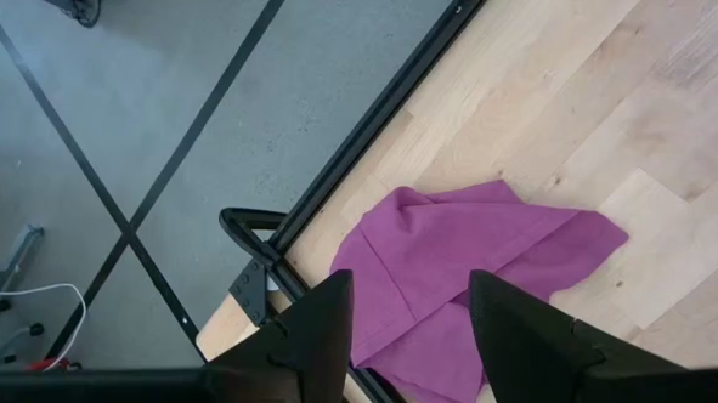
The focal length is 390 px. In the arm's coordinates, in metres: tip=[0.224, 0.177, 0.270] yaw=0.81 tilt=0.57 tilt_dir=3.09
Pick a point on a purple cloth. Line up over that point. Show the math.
Purple cloth: at (459, 278)
Going straight down, the gripper lands at: (506, 263)
Gap right in the image ~ -0.038 m
Gap up in the image ~ -0.013 m
Image right, in the arm's axes = (cos(yaw), sin(yaw)) = (cos(0.81), sin(0.81)) = (0.689, 0.724)
Image up, in the arm's axes = (-sin(yaw), cos(yaw)) = (-0.724, 0.689)
Move = gap right * image right + gap up * image up = -0.038 * (0.689, 0.724) + (-0.013) * (-0.724, 0.689) = (-0.017, -0.036) m
Goal = tip + move = (0.224, 0.177) + (-0.017, -0.036) = (0.207, 0.141) m
Length of the move = sqrt((-0.017)**2 + (-0.036)**2) = 0.040 m
Lined up already (within 0.02 m)? 0.040 >= 0.02, so no
